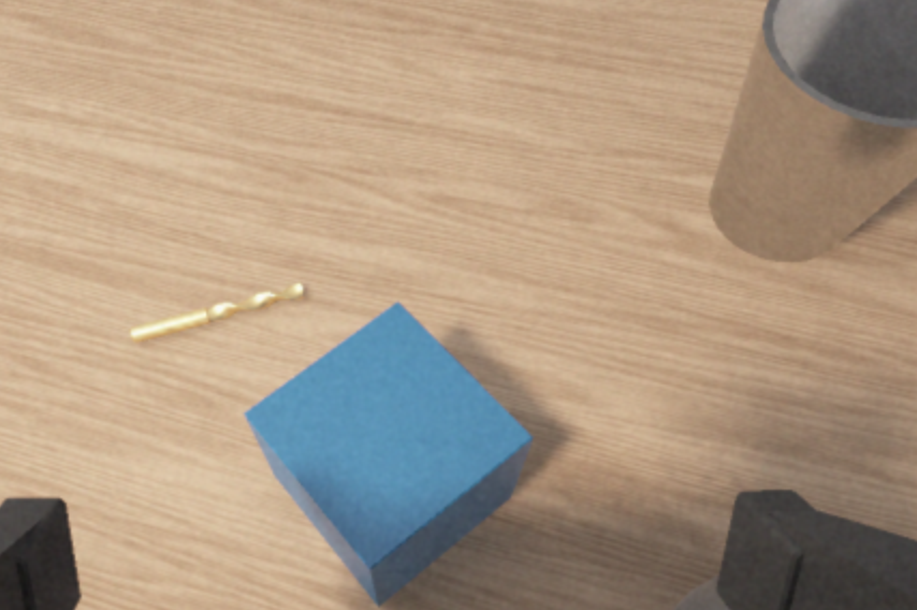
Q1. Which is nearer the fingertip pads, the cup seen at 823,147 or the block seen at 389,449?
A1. The block.

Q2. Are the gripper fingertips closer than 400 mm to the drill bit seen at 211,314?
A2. Yes.

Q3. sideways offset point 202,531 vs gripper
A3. 56 mm to the left.

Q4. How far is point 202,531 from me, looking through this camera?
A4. 259 mm.

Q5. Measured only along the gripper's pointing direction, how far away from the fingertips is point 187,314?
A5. 170 mm.

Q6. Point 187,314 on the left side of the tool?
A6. Yes.

